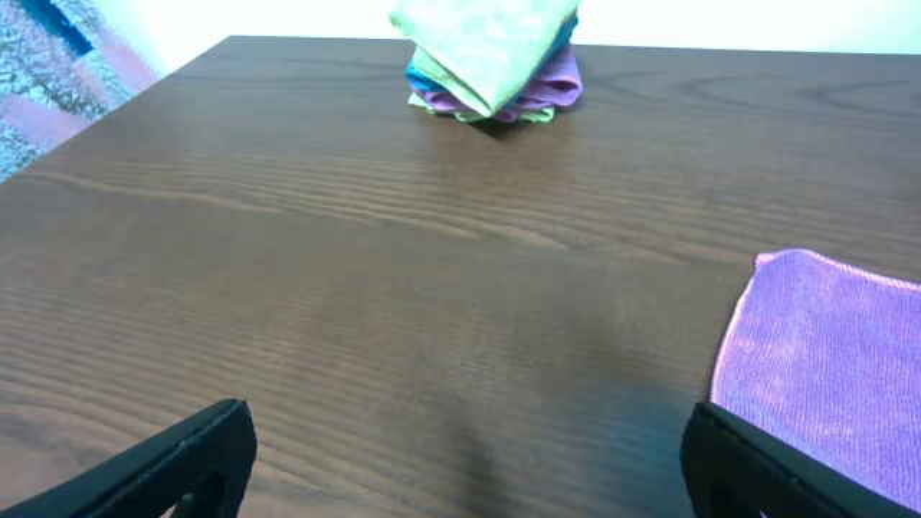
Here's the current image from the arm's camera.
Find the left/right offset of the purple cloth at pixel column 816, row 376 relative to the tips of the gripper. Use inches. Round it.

right 7 in

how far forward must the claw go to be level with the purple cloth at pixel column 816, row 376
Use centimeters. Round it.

12 cm

